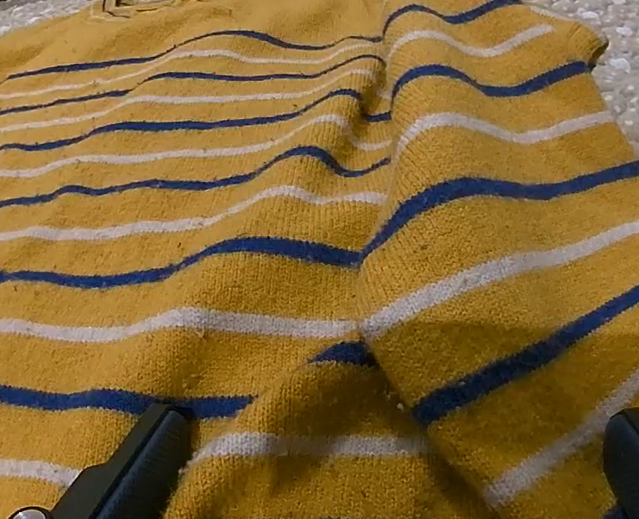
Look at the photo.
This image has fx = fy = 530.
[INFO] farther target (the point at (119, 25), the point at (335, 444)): the point at (119, 25)
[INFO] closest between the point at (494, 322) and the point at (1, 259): the point at (494, 322)
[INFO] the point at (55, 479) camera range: 0.10 meters
